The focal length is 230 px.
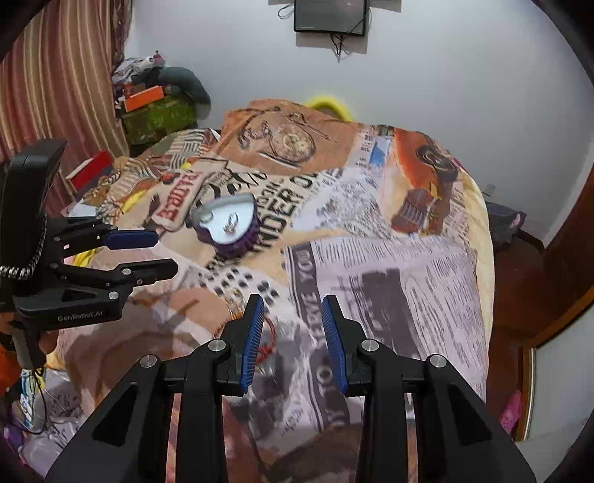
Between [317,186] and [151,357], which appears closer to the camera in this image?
[151,357]

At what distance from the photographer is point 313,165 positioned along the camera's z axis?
57.9 cm

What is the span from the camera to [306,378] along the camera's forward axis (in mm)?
170

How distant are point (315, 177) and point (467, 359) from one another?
386mm

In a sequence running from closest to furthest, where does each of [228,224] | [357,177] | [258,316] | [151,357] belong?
[151,357] < [258,316] < [228,224] < [357,177]

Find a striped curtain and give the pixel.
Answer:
[62, 74]

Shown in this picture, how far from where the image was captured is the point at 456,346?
201mm

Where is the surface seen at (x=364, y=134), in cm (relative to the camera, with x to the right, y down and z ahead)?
(25.8, -38.1, 69.1)

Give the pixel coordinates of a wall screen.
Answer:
(330, 16)

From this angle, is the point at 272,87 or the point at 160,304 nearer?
the point at 160,304

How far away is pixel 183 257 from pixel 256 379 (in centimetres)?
21.0

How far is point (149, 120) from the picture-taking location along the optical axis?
46.35 inches

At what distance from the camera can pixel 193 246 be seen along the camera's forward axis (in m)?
0.322

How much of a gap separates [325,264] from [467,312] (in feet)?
0.702

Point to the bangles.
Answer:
(269, 347)

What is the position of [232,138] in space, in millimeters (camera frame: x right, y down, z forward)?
(-156, -297, 572)

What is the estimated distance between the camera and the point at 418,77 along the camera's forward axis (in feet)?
2.852

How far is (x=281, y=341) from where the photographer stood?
7.66 inches

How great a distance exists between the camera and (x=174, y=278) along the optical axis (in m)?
0.278
